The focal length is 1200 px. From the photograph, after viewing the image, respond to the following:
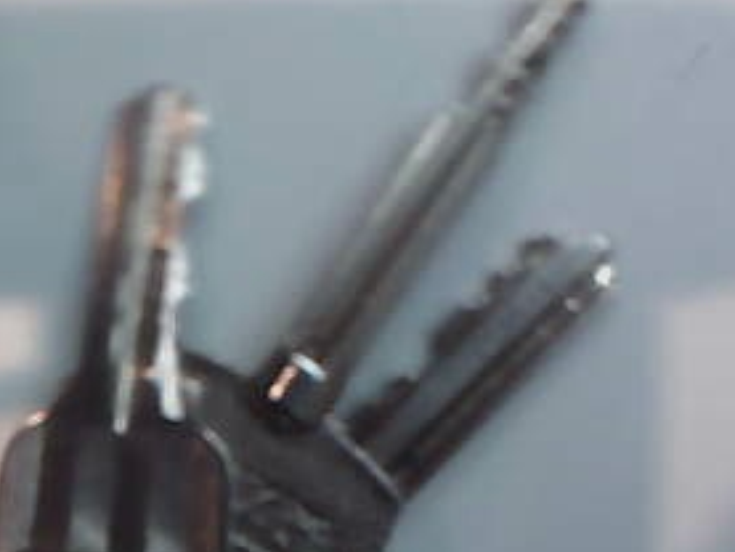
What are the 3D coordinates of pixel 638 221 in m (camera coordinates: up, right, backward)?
(0.005, 0.023, -0.109)

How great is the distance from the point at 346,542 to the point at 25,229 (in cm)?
3.8

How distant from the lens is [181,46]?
0.104m

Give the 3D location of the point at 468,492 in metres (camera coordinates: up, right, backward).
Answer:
(-0.019, 0.009, -0.107)

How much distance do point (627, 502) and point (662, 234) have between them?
2.4cm

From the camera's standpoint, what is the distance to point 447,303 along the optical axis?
0.351 ft

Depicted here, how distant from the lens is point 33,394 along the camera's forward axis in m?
0.102

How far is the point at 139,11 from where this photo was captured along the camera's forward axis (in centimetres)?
10.4

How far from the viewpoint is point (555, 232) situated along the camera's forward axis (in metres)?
0.108

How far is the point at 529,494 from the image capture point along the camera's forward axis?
4.26 inches

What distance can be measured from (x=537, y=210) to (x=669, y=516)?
0.095ft

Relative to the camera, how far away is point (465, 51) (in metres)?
0.107

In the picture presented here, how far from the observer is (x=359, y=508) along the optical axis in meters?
0.102

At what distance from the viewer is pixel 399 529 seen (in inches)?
4.19

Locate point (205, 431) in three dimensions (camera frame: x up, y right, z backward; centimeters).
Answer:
(-1.3, -1.3, -9.9)

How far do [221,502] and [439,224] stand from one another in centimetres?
3.0

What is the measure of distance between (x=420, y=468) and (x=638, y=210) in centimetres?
3.0

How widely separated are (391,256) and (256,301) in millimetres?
12
